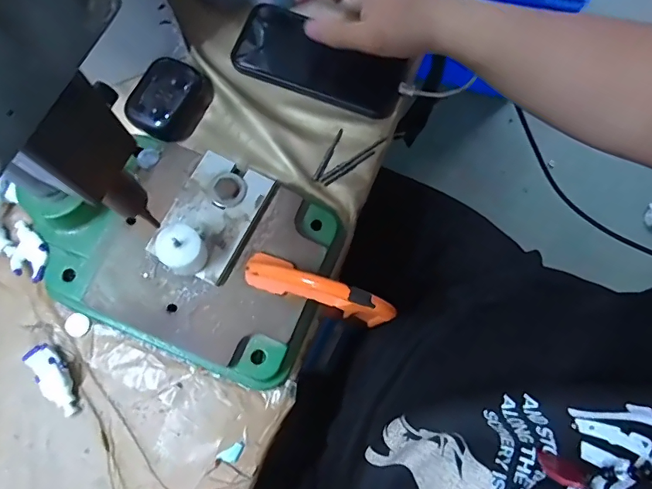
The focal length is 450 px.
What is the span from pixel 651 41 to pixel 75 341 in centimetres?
49.9

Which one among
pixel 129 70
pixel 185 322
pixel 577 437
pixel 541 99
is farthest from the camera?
pixel 129 70

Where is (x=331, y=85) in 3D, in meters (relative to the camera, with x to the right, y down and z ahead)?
(0.006, -0.184, 0.524)

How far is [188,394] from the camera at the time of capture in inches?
14.42

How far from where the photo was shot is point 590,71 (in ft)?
1.151

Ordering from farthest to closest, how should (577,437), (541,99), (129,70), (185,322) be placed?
(129,70) → (541,99) → (185,322) → (577,437)

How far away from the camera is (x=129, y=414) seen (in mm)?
362

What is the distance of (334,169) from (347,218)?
4.8 centimetres

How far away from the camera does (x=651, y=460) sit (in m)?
0.211

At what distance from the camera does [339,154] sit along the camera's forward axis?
42.9cm

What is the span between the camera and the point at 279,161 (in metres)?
0.416

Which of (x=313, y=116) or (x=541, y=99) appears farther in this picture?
(x=313, y=116)

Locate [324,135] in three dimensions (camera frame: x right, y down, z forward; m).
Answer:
(-0.001, -0.104, 0.431)

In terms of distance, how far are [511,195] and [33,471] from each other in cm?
117.7

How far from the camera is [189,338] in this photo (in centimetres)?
34.1

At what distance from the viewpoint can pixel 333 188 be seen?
0.416 metres

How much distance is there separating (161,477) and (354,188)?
286 mm

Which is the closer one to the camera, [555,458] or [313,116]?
[555,458]

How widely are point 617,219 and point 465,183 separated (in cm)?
71.2

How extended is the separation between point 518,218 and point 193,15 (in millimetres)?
1007

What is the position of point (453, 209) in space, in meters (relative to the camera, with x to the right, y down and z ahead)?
(0.175, -0.048, 0.625)

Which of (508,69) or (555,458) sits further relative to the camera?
(508,69)

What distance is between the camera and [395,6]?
1.165 ft
